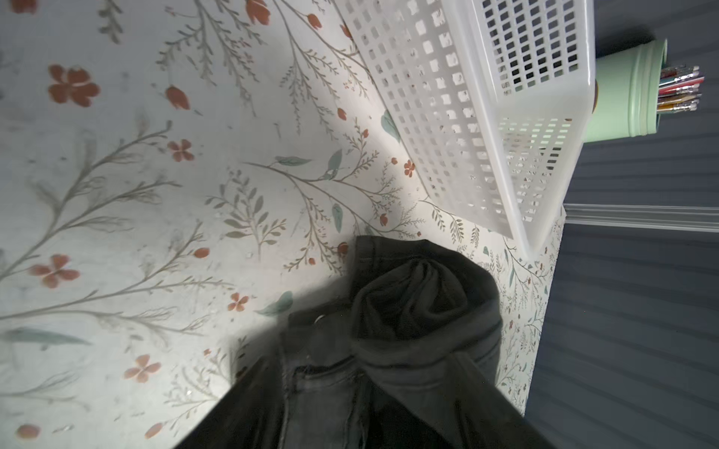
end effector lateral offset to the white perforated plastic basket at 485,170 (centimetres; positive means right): 9.0
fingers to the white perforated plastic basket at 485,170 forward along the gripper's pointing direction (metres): 0.113
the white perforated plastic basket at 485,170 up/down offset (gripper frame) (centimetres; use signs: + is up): 3.9
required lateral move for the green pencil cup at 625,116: right
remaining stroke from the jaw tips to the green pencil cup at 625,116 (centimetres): 26.6
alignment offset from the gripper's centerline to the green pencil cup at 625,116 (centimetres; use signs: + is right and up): [32.6, 6.0]
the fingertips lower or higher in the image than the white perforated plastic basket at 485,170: lower
